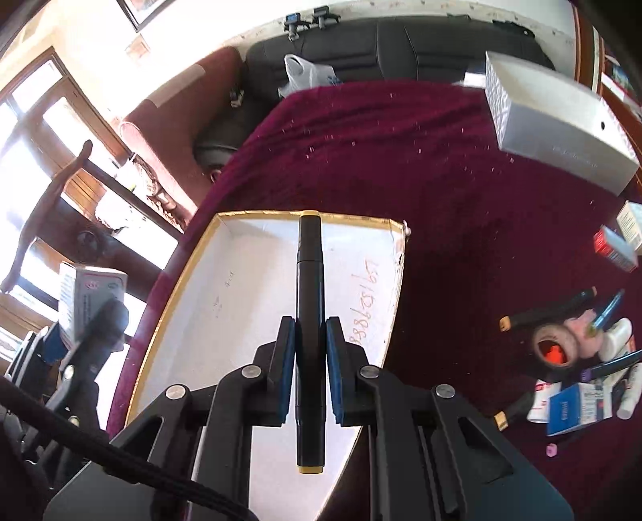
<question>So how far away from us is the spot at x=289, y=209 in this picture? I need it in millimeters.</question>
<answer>Approximately 320 millimeters.</answer>
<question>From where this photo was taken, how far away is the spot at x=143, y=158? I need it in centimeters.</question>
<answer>It's 99.8 centimeters away.</answer>
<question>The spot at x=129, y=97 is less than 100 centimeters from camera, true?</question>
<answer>no</answer>
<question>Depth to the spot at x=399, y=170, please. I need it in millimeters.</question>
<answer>It's 294 millimeters away.</answer>
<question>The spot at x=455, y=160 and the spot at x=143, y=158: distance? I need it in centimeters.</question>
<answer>Approximately 134.9 centimeters.</answer>
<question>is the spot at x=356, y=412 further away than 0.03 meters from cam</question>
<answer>yes</answer>
